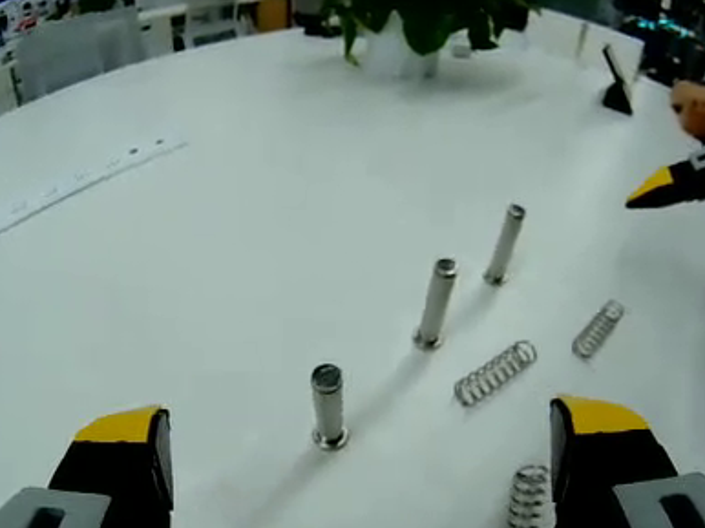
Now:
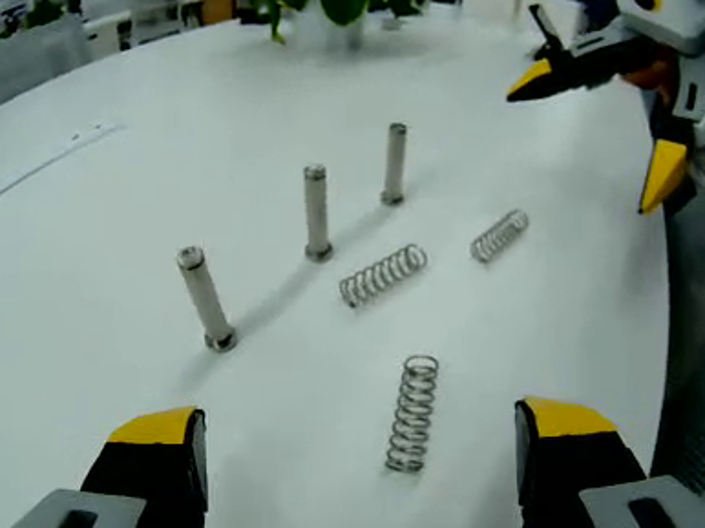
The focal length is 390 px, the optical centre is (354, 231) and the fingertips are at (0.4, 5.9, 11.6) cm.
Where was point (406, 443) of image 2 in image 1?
out of view
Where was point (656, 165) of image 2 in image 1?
out of view
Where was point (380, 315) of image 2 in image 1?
[490, 414]
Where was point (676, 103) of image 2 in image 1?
out of view
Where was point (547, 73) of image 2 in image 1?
[667, 184]
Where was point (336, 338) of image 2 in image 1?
[448, 439]
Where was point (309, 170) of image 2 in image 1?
[439, 266]
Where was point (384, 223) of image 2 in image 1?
[489, 306]
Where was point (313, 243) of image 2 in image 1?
[425, 331]
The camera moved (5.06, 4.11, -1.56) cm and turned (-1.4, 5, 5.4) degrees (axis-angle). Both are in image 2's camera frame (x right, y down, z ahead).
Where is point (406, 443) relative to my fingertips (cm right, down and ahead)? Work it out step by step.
Match in image 1: out of view, so can't triangulate
Depth ≈ 14.6 cm
Right of the camera ≈ 2.2 cm
Down from the camera ≈ 9.0 cm
From the fingertips = (right, down, depth) − fingertips = (2.2, 9.0, 14.6) − (0.4, 5.9, 11.6) = (1.8, 3.1, 3.0) cm
Between the fingers? no
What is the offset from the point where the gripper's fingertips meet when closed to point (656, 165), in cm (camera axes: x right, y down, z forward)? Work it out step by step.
Match in image 1: out of view, so can't triangulate
Depth ≈ 16.9 cm
Right of the camera ≈ 17.1 cm
Down from the camera ≈ -3.7 cm
From the fingertips = (right, down, depth) − fingertips = (17.1, -3.7, 16.9) − (0.4, 5.9, 11.6) = (16.7, -9.6, 5.3) cm
Between the fingers? no
